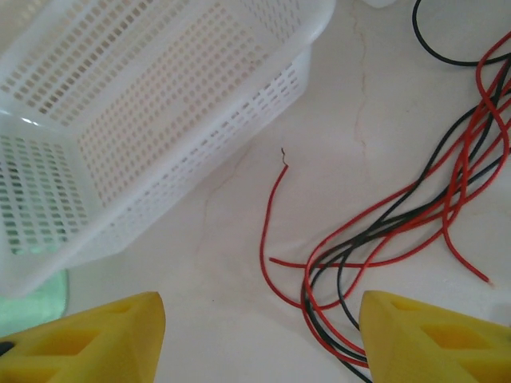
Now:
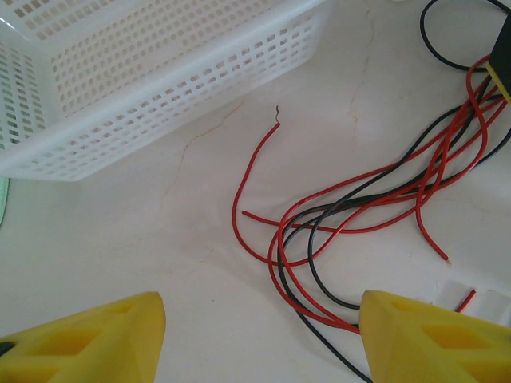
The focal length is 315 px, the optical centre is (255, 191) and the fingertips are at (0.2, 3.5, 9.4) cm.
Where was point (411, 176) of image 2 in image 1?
[433, 195]
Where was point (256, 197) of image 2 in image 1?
[280, 242]
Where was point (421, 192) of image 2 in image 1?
[447, 210]
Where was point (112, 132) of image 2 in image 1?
[142, 206]
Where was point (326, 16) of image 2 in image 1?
[308, 54]
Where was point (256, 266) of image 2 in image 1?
[290, 312]
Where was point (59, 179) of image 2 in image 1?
[105, 255]
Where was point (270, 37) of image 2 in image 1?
[255, 96]
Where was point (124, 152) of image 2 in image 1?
[154, 218]
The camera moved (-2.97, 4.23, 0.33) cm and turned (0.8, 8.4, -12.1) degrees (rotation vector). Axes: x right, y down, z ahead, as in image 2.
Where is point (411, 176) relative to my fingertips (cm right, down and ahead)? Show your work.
Match in image 1: (433, 195)
Lens distortion: small
Without the rotation = (433, 195) rotated by (-0.8, -8.4, 12.1) degrees = (372, 229)
Disparity in y = 229 - 176 = 53 px
Pixels from centre = 229 - 191 = 38 px
Depth = (focal length * move down - pixels from centre * move ahead) / disparity = (315 * 4.23 - 38 * 0.33) / 53 = (1332.45 - 12.54) / 53 = 1319.91 / 53 = 24.9 cm
Right of the camera = (x - centre x) * depth / focal length = (411 - 255) * 24.9 / 315 = 12.3 cm
Down from the camera = (y - centre y) * depth / focal length = (176 - 191) * 24.9 / 315 = -1.2 cm
From the fingertips = (right, down, depth) - fingertips = (12.3, -1.2, 24.9) - (0.2, 3.5, 9.4) = (12.1, -4.7, 15.5) cm
Between the fingers? no
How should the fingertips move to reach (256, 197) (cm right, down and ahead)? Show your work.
Match in image 1: (280, 242)
Lens distortion: small
Without the rotation = (280, 242) rotated by (-0.8, -8.4, 12.1) degrees = (222, 246)
Disparity in y = 246 - 197 = 49 px
Pixels from centre = 246 - 191 = 55 px
Depth = (focal length * move down - pixels from centre * move ahead) / disparity = (315 * 4.23 - 55 * 0.33) / 49 = (1332.45 - 18.15) / 49 = 1314.3 / 49 = 26.8 cm
Right of the camera = (x - centre x) * depth / focal length = (256 - 255) * 26.8 / 315 = 0.1 cm
Down from the camera = (y - centre y) * depth / focal length = (197 - 191) * 26.8 / 315 = 0.5 cm
From the fingertips = (right, down, depth) - fingertips = (0.1, 0.5, 26.8) - (0.2, 3.5, 9.4) = (-0.1, -3.0, 17.4) cm
Between the fingers? no
